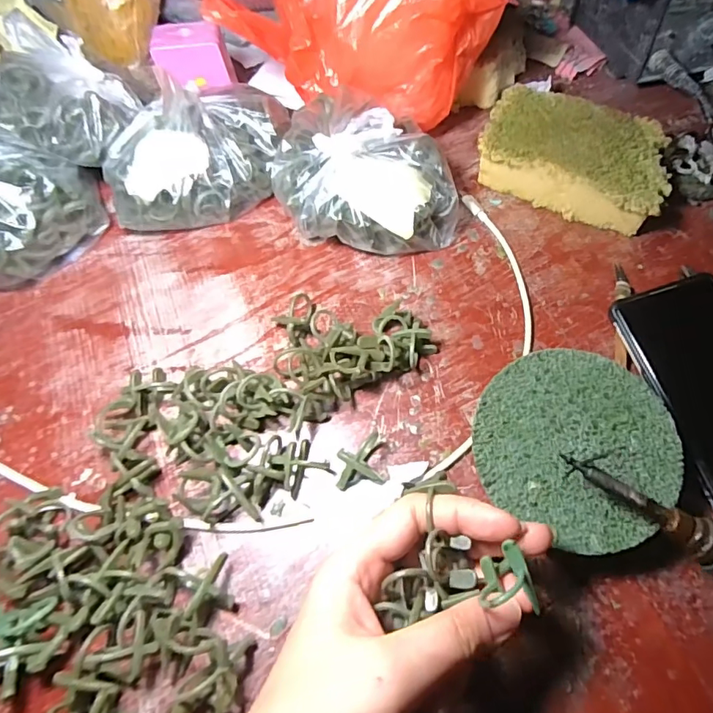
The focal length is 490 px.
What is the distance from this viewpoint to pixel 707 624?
23.4 centimetres

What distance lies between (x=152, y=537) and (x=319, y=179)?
0.227 metres

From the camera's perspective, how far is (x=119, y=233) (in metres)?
0.385

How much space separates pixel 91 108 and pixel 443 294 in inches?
10.46

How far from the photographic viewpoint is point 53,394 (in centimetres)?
33.5

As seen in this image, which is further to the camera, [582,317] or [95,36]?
[95,36]

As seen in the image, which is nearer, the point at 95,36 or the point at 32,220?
the point at 32,220

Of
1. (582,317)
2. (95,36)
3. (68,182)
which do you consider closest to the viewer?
(582,317)

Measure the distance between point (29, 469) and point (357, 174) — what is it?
10.11 inches

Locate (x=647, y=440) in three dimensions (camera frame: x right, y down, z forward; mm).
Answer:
(159, 44, 249)

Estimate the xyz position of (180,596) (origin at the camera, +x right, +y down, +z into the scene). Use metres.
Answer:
(-0.082, 0.116, 0.275)

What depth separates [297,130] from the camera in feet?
1.157

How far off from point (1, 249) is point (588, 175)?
1.249ft

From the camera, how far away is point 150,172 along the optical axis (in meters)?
0.349

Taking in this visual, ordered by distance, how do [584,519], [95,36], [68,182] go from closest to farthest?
1. [584,519]
2. [68,182]
3. [95,36]

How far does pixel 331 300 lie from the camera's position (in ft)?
1.126

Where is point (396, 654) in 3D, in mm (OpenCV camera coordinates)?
(17, 103, 183)

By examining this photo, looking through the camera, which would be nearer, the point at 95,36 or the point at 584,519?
the point at 584,519

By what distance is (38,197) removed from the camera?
343 mm

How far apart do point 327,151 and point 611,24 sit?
317mm

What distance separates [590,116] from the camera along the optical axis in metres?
0.339

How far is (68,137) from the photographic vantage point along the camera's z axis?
1.167 ft

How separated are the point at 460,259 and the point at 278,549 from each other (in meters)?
0.217
